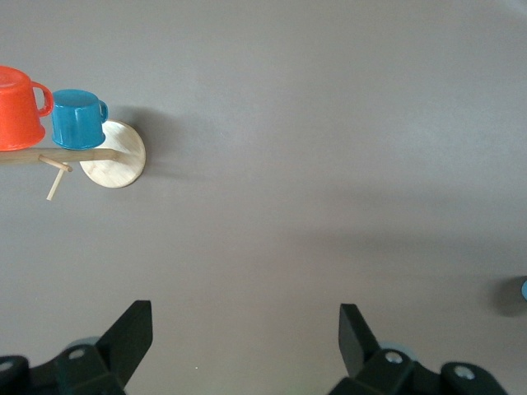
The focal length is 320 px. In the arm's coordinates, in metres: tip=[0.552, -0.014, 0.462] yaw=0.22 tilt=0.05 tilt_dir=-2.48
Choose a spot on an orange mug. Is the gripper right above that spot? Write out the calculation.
Orange mug: pixel (22, 131)
Going straight down, the gripper lands at: (271, 207)
Offset right in the picture ≈ -0.262 m
Offset up in the picture ≈ 0.124 m
Picture right, in the arm's axes = (cos(yaw), sin(yaw)) = (cos(0.22), sin(0.22)) = (0.976, 0.218)
Picture up, in the arm's axes = (-sin(yaw), cos(yaw)) = (-0.218, 0.976)
Move = offset right * picture right + offset up * picture up = -0.262 * (0.976, 0.218) + 0.124 * (-0.218, 0.976) = (-0.283, 0.064) m
Goal = tip + move = (0.552, -0.014) + (-0.283, 0.064) = (0.269, 0.050) m
Length of the move = sqrt((-0.283)^2 + 0.064^2) = 0.290 m
Lined up (within 0.02 m)? 0.290 >= 0.02, so no
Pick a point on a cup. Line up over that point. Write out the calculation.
Cup: pixel (79, 114)
Going straight down, the gripper lands at: (271, 207)
Offset right in the picture ≈ -0.273 m
Offset up in the picture ≈ 0.162 m
Picture right, in the arm's axes = (cos(yaw), sin(yaw)) = (cos(0.22), sin(0.22)) = (0.976, 0.218)
Picture up, in the arm's axes = (-sin(yaw), cos(yaw)) = (-0.218, 0.976)
Move = offset right * picture right + offset up * picture up = -0.273 * (0.976, 0.218) + 0.162 * (-0.218, 0.976) = (-0.302, 0.099) m
Goal = tip + move = (0.552, -0.014) + (-0.302, 0.099) = (0.250, 0.085) m
Length of the move = sqrt((-0.302)^2 + 0.099^2) = 0.318 m
Lined up to begin with (within 0.02 m)? 0.318 >= 0.02, so no
